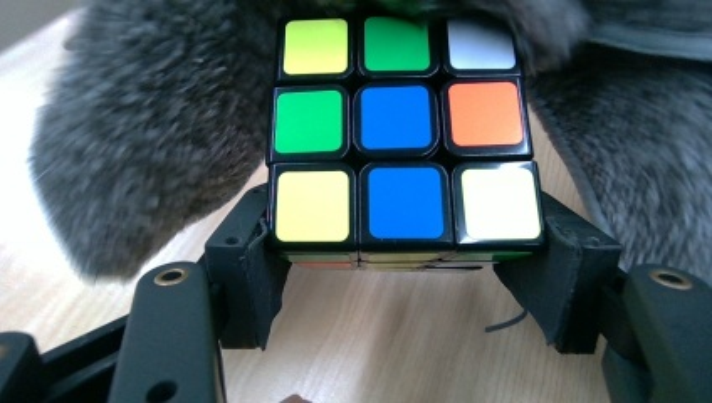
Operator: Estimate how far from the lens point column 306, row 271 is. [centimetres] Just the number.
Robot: 17.5
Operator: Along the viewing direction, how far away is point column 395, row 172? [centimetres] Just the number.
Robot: 7.9
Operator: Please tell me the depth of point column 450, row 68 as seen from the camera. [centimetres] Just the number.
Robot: 8.3
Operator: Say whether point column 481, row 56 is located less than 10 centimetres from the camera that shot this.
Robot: Yep.
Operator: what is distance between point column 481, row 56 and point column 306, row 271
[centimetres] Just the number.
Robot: 12.5
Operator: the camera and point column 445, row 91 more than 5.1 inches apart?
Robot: Nope.
